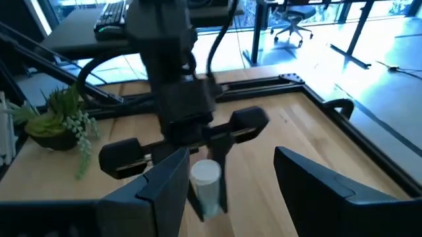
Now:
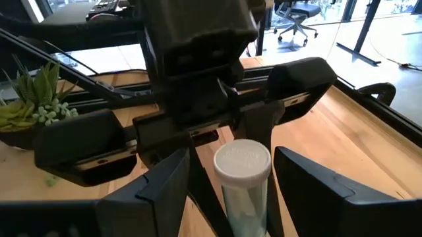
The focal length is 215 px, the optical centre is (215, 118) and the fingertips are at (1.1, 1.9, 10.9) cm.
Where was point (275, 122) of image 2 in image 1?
[233, 144]
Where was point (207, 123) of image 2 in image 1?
[192, 144]
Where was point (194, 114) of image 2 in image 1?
[184, 141]
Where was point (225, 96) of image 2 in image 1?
[200, 134]
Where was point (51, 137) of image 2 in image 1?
[106, 154]
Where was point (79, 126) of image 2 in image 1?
[121, 148]
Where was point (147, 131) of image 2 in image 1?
[157, 150]
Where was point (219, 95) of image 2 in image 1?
[196, 133]
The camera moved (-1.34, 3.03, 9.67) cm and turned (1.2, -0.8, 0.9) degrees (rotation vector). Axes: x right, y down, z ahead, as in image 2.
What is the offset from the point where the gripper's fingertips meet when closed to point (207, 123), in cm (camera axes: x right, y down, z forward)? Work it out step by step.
Same point in image 1: (192, 144)
Lens distortion: small
With the camera's turn undone = (192, 144) rotated by (-1.2, 0.8, -0.9) degrees = (195, 149)
Shift in y = 149 - 123 = 26 px
Pixels from centre = 149 - 118 = 31 px
Depth = (focal length * move down - pixels from centre * move ahead) / shift = (215 * 3.03 - 31 * 9.67) / 26 = (651.45 - 299.77) / 26 = 351.68 / 26 = 13.5 cm
Right of the camera = (x - centre x) * depth / focal length = (207 - 215) * 13.5 / 215 = -0.5 cm
Down from the camera = (y - centre y) * depth / focal length = (123 - 118) * 13.5 / 215 = 0.3 cm
From the fingertips = (right, down, depth) - fingertips = (-0.5, 0.3, 13.5) - (1.1, 1.9, 10.9) = (-1.6, -1.6, 2.6) cm
Between the fingers? no
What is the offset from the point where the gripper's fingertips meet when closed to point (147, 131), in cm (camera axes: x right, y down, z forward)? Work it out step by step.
Same point in image 1: (157, 150)
Lens distortion: small
With the camera's turn undone = (157, 150) rotated by (-1.2, 0.8, -0.9) degrees = (161, 155)
Shift in y = 155 - 131 = 24 px
Pixels from centre = 155 - 118 = 37 px
Depth = (focal length * move down - pixels from centre * move ahead) / shift = (215 * 3.03 - 37 * 9.67) / 24 = (651.45 - 357.79) / 24 = 293.66 / 24 = 12.2 cm
Right of the camera = (x - centre x) * depth / focal length = (147 - 215) * 12.2 / 215 = -3.9 cm
Down from the camera = (y - centre y) * depth / focal length = (131 - 118) * 12.2 / 215 = 0.7 cm
From the fingertips = (right, down, depth) - fingertips = (-3.9, 0.7, 12.2) - (1.1, 1.9, 10.9) = (-5.0, -1.2, 1.3) cm
Between the fingers? no
